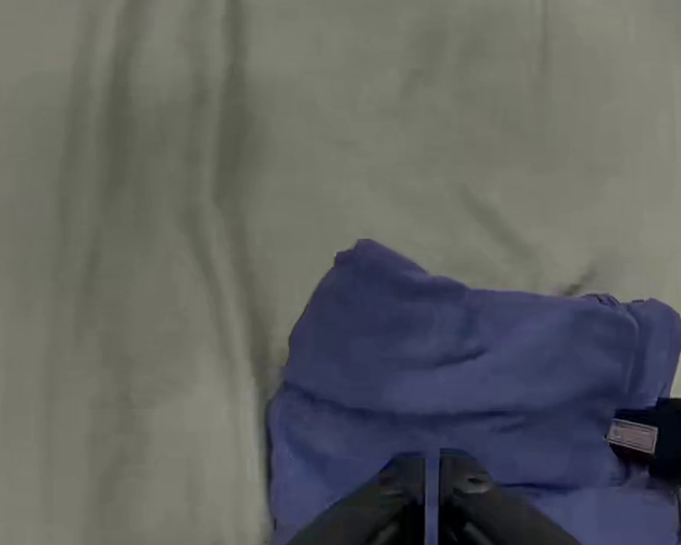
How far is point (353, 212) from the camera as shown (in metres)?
0.208

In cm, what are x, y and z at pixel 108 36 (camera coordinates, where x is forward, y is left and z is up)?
(18.4, 12.5, 11.7)

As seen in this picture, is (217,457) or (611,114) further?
(611,114)

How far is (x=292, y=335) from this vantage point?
0.182 metres

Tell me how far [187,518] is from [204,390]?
0.052 meters

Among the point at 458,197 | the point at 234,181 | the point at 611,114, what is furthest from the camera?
the point at 611,114

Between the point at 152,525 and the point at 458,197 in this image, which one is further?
the point at 458,197

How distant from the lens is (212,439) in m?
0.161

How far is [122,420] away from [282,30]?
21.0 cm

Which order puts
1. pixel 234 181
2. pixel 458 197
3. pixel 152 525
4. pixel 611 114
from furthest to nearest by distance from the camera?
1. pixel 611 114
2. pixel 458 197
3. pixel 234 181
4. pixel 152 525

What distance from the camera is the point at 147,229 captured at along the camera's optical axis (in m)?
0.171

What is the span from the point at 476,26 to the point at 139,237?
0.921 ft

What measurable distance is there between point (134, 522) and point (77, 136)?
160mm

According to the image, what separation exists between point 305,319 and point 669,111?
1.718 ft

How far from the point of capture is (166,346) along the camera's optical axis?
0.162 metres

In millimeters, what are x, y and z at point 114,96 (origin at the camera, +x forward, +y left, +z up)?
(179, 110, 80)

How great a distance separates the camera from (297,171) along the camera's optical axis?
0.204 meters

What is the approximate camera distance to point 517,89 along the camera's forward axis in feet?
0.934

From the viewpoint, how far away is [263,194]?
0.638 feet

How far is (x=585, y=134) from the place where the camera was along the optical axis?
30.4 centimetres

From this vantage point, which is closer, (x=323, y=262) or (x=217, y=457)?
(x=217, y=457)

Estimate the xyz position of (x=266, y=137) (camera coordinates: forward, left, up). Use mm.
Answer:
(202, 37, 64)
